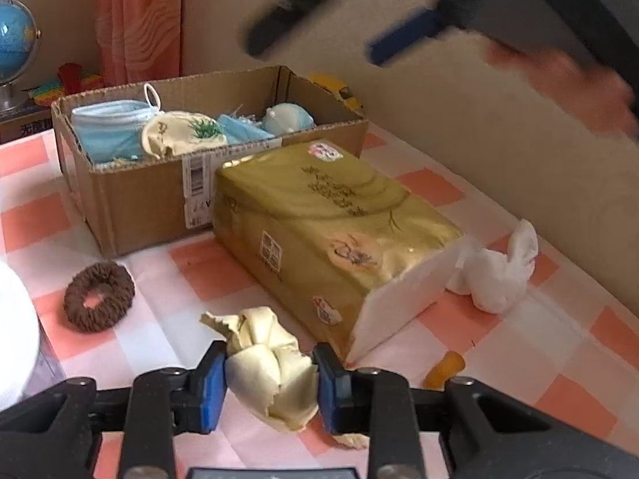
Q: Check which of the gold tissue pack and the cardboard box at <131, 204> is farther from the camera.
A: the cardboard box
Q: Tell me the width of the gold tissue pack in the real world. (in millimetres)
A: approx. 142 millimetres
Q: Say the depth of the brown scrunchie. (in millimetres)
A: approx. 244 millimetres
